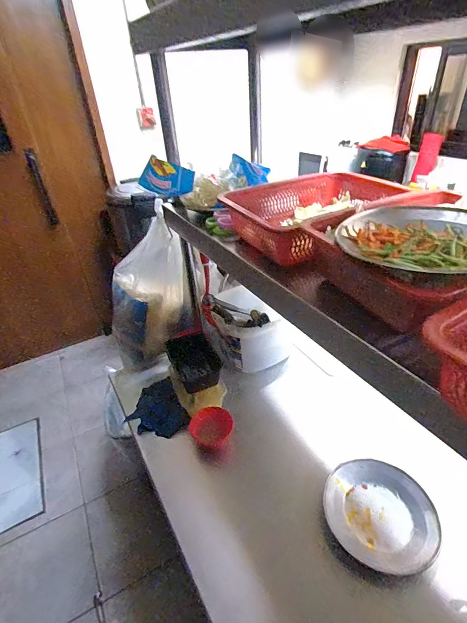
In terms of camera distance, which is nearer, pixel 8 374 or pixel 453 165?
pixel 453 165

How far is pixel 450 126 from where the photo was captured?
2.127 meters

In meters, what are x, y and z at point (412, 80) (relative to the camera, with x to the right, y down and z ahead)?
(1.121, -1.453, 2.122)

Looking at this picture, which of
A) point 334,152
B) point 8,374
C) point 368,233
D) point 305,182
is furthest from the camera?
point 334,152

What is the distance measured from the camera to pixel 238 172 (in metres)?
0.734

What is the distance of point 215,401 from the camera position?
855mm

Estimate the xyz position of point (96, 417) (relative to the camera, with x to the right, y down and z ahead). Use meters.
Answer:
(-0.771, 0.594, 1.902)

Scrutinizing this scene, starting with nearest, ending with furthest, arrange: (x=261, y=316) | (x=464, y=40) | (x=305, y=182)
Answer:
(x=305, y=182), (x=261, y=316), (x=464, y=40)

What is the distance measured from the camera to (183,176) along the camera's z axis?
0.671 meters

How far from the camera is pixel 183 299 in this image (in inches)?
41.04

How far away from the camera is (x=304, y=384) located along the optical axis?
3.198ft

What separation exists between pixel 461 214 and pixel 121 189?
1.859 meters

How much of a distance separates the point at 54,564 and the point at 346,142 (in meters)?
3.008

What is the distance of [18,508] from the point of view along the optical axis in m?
1.527

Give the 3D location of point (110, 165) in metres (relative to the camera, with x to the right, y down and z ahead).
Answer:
(-0.700, -0.829, 1.919)

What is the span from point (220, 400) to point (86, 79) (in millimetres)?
1712

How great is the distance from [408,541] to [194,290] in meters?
0.742

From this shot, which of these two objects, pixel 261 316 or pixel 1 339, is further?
pixel 1 339

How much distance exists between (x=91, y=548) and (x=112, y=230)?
5.142ft

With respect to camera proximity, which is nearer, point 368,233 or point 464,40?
point 368,233

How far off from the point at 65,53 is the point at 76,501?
2.214m

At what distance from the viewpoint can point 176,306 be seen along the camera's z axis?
103.7 centimetres

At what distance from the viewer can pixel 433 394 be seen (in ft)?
1.135
